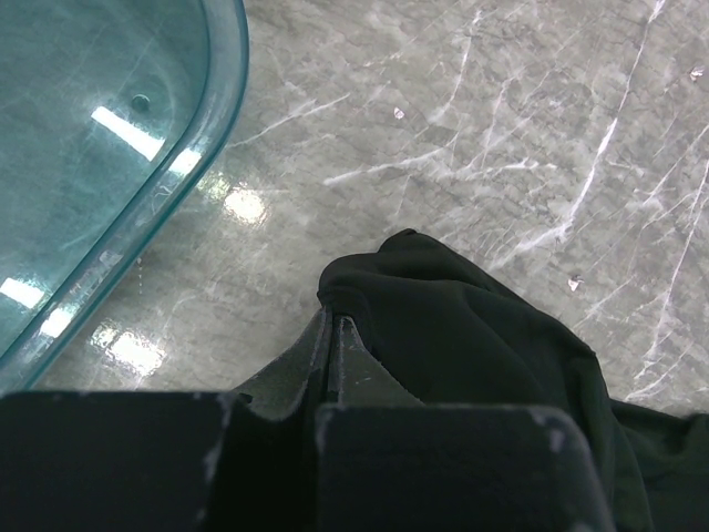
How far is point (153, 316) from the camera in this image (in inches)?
9.60

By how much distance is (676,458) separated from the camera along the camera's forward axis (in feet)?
1.118

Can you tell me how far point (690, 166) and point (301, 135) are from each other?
30.8 centimetres

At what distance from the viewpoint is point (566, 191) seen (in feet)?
1.019

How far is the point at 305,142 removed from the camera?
0.858 ft

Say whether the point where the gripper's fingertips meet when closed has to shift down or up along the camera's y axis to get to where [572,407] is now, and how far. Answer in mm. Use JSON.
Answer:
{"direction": "down", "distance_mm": 84}

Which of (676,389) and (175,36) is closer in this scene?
(175,36)

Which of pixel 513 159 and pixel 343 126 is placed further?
pixel 513 159

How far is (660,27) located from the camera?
1.069 feet

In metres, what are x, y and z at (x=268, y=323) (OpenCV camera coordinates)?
(-0.051, 0.033, 0.260)

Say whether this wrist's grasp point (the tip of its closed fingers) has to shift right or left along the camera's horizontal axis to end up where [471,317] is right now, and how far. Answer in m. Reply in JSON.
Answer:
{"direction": "right", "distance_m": 0.085}

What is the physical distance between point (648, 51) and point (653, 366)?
24.2 cm

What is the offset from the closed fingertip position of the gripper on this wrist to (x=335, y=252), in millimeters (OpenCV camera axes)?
(-5, -28, 120)

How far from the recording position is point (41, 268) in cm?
22.8

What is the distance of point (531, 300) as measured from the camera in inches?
12.08

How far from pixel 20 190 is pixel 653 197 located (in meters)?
0.420

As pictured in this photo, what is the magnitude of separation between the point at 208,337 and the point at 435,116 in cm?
19.8

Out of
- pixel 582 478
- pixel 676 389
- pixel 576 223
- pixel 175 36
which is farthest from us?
pixel 676 389

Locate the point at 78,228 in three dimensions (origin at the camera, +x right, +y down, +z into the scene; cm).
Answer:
(-14.8, -2.2, 23.2)

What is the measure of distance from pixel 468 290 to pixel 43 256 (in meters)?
0.250

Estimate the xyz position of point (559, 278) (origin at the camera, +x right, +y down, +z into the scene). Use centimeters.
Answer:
(15.0, 0.7, 31.2)

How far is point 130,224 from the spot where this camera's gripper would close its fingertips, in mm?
86

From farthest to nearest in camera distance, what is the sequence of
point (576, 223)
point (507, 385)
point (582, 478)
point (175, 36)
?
1. point (576, 223)
2. point (507, 385)
3. point (175, 36)
4. point (582, 478)

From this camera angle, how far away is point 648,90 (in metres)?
0.326

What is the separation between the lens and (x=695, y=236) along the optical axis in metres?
0.344

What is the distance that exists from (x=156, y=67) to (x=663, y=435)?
44.3 centimetres

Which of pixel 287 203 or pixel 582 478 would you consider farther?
pixel 287 203
